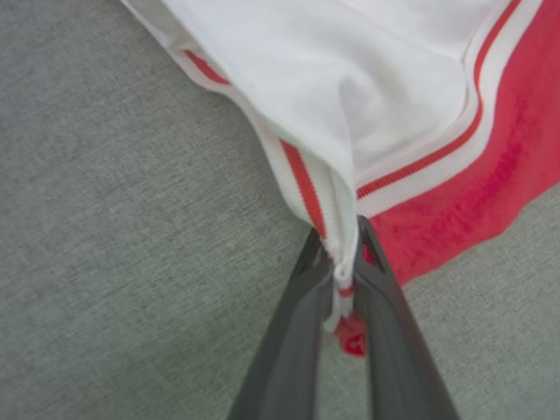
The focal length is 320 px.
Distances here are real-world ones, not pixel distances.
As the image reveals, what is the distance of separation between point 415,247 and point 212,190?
3.00 inches

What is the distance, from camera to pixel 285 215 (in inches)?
4.39

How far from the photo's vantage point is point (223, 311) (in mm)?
113

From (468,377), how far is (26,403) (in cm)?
16.0

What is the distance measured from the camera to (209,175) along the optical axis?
0.367 feet

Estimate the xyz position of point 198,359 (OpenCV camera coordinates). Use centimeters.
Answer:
(-2.7, 5.1, 11.3)

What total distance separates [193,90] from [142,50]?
22mm

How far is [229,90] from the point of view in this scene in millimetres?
107

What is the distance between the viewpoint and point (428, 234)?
0.368 feet

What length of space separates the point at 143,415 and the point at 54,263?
59 mm

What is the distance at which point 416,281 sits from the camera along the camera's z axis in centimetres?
11.3

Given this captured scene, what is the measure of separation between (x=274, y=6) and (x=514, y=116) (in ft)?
0.326

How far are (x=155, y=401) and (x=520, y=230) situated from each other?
150 millimetres

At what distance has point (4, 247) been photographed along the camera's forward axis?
113 millimetres

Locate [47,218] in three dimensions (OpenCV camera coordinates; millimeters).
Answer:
(-75, 3, 113)

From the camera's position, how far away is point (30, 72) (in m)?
0.114

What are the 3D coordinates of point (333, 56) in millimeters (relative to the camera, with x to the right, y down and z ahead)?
(18, -53, 104)

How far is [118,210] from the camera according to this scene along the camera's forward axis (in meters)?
0.112
